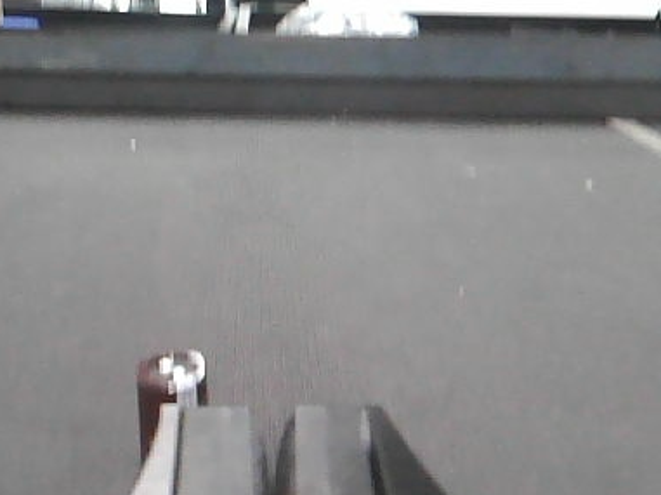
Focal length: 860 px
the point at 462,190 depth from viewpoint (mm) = 699
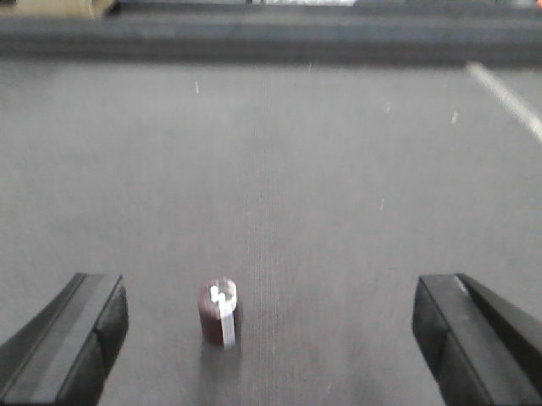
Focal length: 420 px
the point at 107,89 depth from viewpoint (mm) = 668
